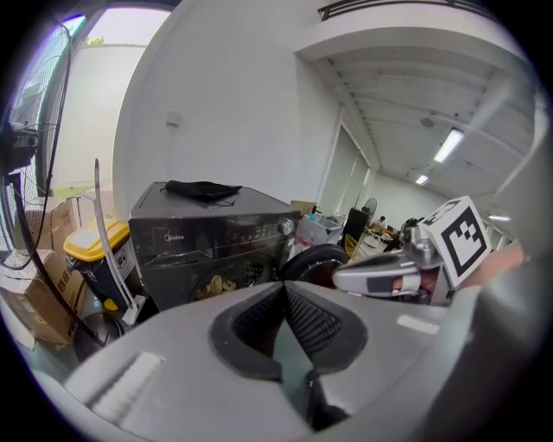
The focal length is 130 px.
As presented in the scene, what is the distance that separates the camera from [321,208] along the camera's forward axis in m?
2.629

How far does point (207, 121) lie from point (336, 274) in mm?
1099

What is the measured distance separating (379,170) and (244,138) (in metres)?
5.646

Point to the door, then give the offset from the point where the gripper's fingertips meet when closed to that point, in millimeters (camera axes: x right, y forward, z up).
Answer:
(312, 262), offset (158, 500, -157)

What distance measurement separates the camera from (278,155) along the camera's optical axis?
48.26 inches

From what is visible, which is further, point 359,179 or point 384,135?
point 359,179

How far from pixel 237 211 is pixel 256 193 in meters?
0.356

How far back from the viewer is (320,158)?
5.569ft

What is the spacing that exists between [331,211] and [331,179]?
87.6 cm

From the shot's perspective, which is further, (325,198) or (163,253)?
(325,198)

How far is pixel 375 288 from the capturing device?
0.114 meters

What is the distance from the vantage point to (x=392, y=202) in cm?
405.6

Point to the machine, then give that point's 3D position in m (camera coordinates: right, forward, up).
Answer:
[216, 238], at (-0.167, 0.330, -0.050)

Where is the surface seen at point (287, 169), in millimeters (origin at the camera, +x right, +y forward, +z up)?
(98, 1374, 556)

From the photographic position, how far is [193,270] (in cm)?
31.8

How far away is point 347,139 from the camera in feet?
7.654

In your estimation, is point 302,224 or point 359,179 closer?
point 302,224

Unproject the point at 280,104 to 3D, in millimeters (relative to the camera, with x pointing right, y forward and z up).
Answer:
(19, 975, 1083)

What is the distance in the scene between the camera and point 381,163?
3.806 metres
